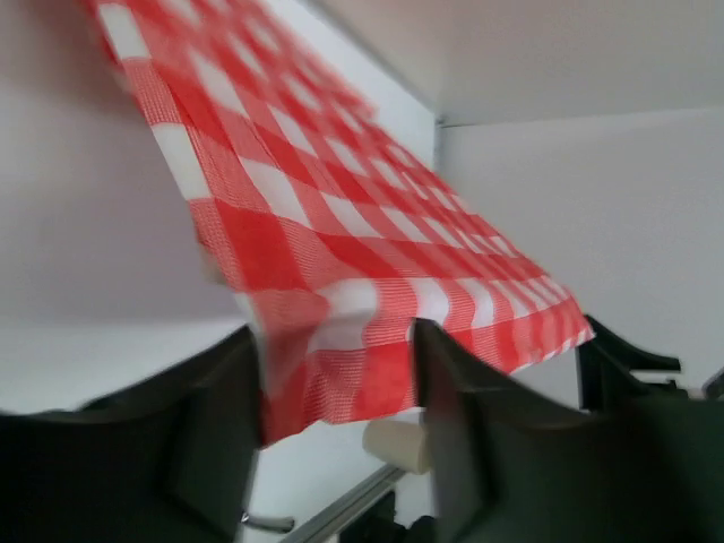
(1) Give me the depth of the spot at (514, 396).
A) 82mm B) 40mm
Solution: A
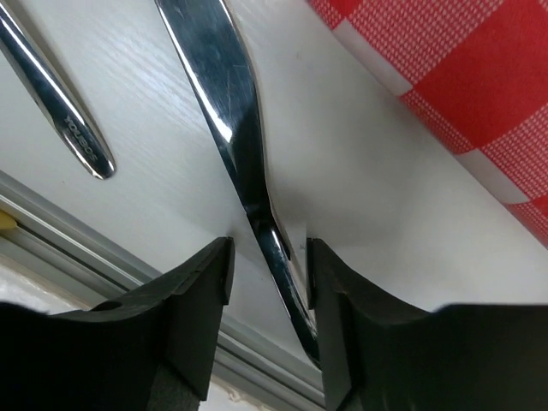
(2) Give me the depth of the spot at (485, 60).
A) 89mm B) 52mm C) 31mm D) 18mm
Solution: A
